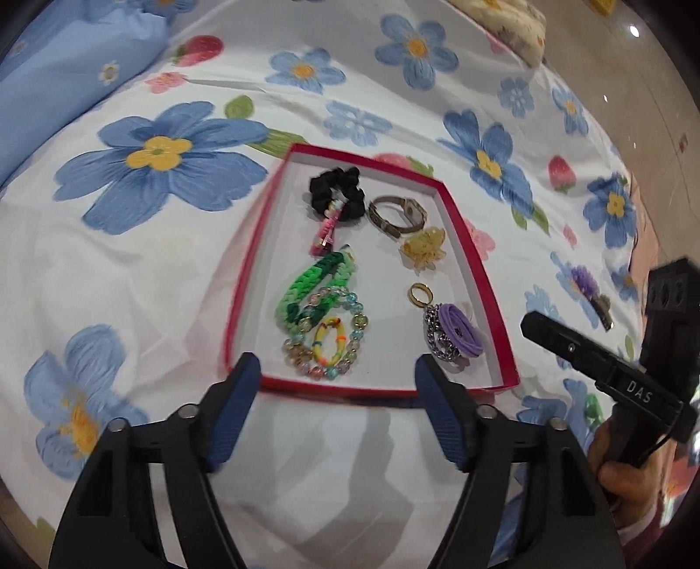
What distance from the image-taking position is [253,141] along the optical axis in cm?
28.9

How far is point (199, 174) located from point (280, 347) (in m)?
0.201

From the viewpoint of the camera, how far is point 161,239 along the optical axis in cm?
18.1

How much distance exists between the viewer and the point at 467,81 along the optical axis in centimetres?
39.6

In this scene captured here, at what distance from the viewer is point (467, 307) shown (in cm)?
23.8

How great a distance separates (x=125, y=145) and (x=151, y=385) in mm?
314

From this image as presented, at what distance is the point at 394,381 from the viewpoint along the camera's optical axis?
176 millimetres

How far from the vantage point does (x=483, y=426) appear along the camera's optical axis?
0.065 metres

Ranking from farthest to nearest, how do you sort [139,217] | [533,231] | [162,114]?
[533,231] > [162,114] > [139,217]

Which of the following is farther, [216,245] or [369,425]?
[216,245]

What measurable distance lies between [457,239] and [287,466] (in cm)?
27.7

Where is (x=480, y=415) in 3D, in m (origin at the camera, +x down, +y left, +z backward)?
(0.040, -0.045, -0.069)

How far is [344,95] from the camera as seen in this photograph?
15.57 inches

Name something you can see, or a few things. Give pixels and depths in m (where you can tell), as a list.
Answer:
- purple flower clip (591, 291)
- bead bracelet (355, 307)
- gold ring (419, 293)
- watch (396, 212): 0.299 m
- green braided band (315, 285)
- small yellow hair tie (329, 346)

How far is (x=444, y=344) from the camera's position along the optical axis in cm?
20.2

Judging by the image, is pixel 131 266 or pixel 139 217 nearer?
pixel 131 266

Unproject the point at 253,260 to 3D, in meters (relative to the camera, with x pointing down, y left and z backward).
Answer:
(-0.020, 0.060, -0.187)

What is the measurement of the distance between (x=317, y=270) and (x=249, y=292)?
0.054 metres
